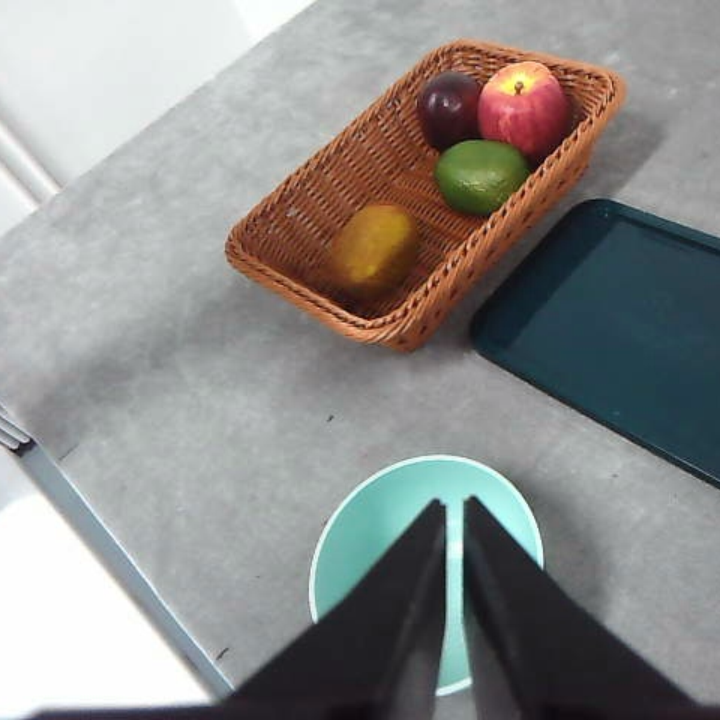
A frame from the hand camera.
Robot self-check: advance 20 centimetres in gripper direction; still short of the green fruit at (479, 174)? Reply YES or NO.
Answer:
YES
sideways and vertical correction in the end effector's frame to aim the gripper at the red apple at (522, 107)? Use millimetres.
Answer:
52 millimetres to the right, 64 millimetres up
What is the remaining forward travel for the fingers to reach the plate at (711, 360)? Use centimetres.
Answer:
about 28.6 centimetres
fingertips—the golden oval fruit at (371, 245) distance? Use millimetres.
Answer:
about 382 millimetres
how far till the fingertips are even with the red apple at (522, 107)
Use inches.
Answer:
about 16.7 inches
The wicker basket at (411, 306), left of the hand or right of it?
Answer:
left
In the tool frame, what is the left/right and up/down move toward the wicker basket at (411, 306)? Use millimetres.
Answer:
26 millimetres to the left, 53 millimetres down
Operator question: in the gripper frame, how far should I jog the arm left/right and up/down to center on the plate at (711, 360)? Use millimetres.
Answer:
161 millimetres to the right, 81 millimetres down
